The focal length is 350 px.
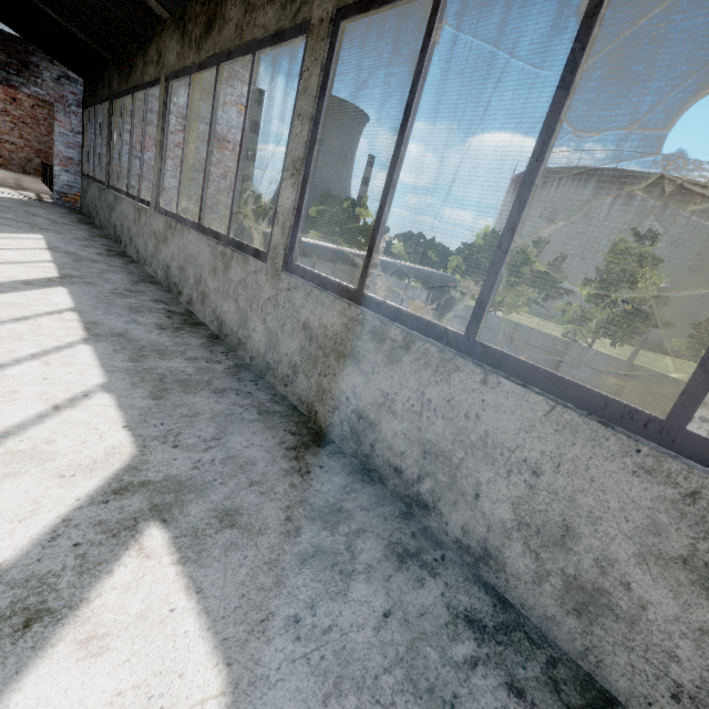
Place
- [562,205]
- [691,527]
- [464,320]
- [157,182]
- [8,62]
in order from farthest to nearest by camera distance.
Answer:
[562,205] → [464,320] → [8,62] → [157,182] → [691,527]

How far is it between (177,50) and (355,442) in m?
4.61

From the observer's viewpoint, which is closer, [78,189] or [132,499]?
[132,499]

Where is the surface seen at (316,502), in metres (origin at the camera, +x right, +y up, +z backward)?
(-0.17, -0.68, -1.62)

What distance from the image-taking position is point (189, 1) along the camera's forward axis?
11.6ft

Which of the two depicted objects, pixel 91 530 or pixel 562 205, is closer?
pixel 91 530

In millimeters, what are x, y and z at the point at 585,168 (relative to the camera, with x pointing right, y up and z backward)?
(46383, 37262, -71188)

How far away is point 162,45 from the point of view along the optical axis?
4180mm

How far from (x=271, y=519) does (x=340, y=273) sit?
3138 cm

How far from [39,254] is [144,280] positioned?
1.23 m

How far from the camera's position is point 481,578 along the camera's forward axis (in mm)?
1461

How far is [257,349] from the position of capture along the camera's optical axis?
277cm

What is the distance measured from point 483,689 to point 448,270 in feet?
87.8

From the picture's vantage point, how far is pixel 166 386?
2.22m

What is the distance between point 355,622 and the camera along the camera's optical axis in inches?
45.8

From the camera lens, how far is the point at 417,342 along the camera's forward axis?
1.68 meters

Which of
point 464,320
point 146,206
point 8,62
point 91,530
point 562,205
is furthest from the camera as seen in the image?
point 562,205

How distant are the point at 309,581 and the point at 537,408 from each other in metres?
1.03

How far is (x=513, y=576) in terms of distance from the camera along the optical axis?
1.38m

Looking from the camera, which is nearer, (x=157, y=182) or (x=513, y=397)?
(x=513, y=397)

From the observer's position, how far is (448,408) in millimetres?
1570

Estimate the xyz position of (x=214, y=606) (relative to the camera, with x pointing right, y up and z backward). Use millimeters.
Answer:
(-432, -778, -1094)

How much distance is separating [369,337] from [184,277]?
2.86 m
